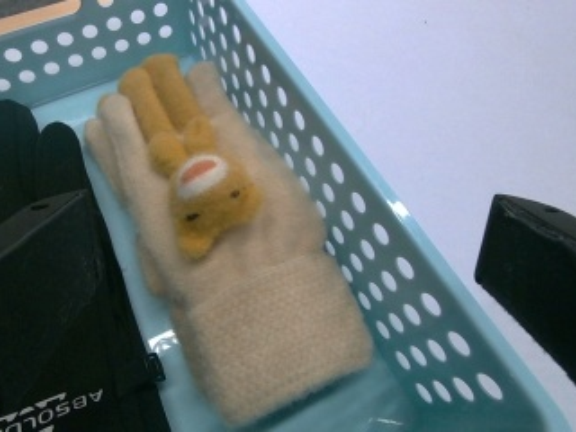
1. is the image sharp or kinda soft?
It's a bit soft and grainy, but the main objects are still easy to make out.
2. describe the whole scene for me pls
A perforated plastic basket sits on a pale surface, holding cream knitted gloves with a yellow animal face on them. Next to them are black gloves with white lettering. Dark gripper jaws show at the left and right edges of the view.
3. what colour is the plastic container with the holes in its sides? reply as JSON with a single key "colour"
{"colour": "light blue"}
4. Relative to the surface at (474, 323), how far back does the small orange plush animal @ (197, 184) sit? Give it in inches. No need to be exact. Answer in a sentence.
The offset in depth of the small orange plush animal @ (197, 184) relative to the surface at (474, 323) is 1 inch.
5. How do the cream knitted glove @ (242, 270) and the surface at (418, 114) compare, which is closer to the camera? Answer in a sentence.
When the cream knitted glove @ (242, 270) and the surface at (418, 114) are compared by distance to the camera, the closer is the cream knitted glove @ (242, 270).
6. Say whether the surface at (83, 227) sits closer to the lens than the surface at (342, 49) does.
yes
